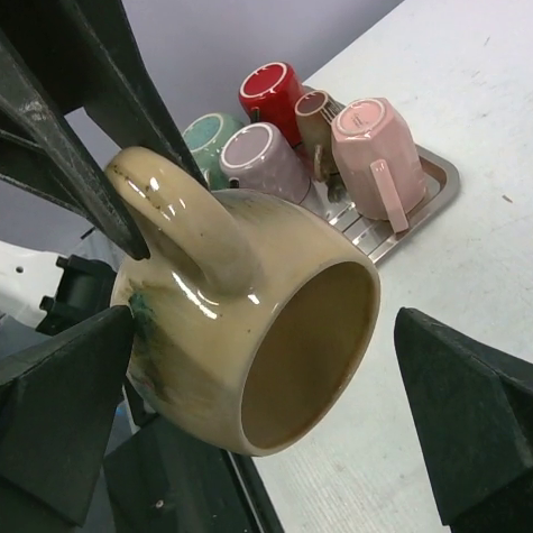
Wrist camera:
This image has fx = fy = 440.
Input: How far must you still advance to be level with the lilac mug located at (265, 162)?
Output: The lilac mug located at (265, 162): 327 millimeters.
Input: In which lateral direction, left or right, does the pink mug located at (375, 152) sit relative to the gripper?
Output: Right, that's it.
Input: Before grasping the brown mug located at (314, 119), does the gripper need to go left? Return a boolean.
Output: false
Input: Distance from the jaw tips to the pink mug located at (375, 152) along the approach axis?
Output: I'd say 261 millimeters.
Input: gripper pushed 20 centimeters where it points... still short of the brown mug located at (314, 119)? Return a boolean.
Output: true
